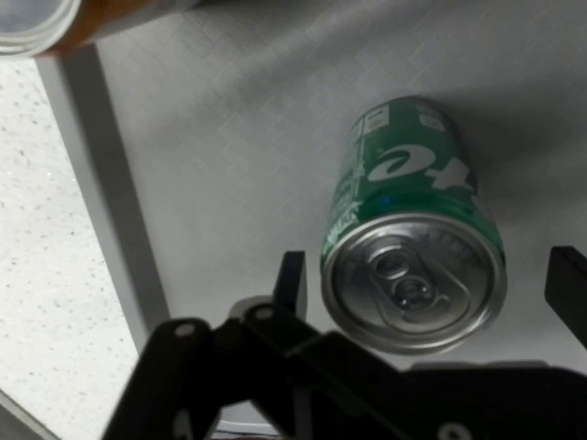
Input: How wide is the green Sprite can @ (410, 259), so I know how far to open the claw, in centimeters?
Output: 4.8 cm
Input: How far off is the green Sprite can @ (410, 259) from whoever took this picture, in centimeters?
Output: 12.7 cm
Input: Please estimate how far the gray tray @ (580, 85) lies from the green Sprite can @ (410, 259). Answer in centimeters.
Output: 13.5 cm
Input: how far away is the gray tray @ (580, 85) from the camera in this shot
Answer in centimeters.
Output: 20.2 cm
